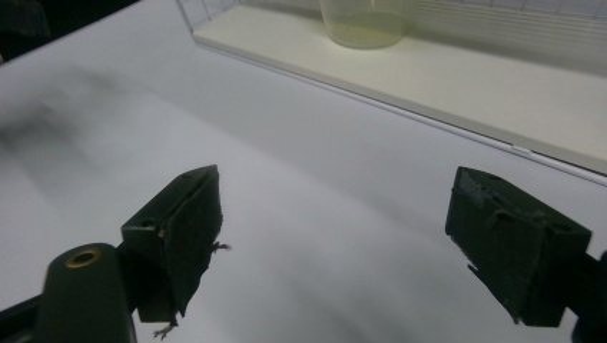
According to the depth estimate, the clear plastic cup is 26.3 centimeters from the camera.
